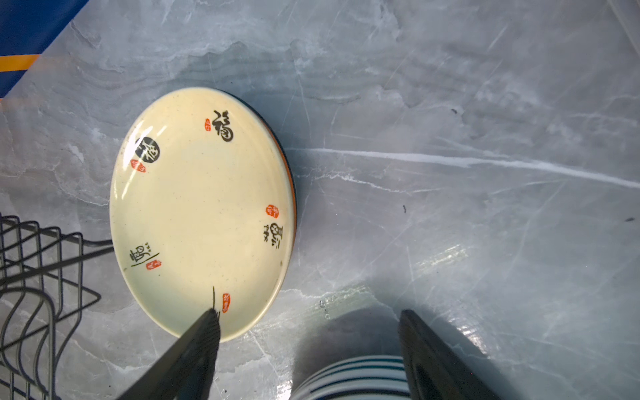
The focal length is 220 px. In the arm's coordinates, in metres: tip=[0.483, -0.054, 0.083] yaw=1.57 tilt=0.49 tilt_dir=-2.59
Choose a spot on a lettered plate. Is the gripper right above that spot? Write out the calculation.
Lettered plate: pixel (200, 207)
Spot straight below the gripper: (335, 264)
Error right in the image ~ -0.097 m
Error up in the image ~ 0.037 m
Image right, in the arm's axes = (cos(yaw), sin(yaw)) = (cos(1.57), sin(1.57)) = (0.001, 1.000)
Image up, in the arm's axes = (-sin(yaw), cos(yaw)) = (-1.000, 0.001)
Move = error right * image right + error up * image up = -0.097 * (0.001, 1.000) + 0.037 * (-1.000, 0.001) = (-0.037, -0.097) m
New position = tip + move = (0.483, -0.054) + (-0.037, -0.097) = (0.446, -0.151) m
Length of the move = sqrt((-0.037)**2 + (-0.097)**2) = 0.104 m
Lined up (within 0.02 m)? 0.104 >= 0.02, so no
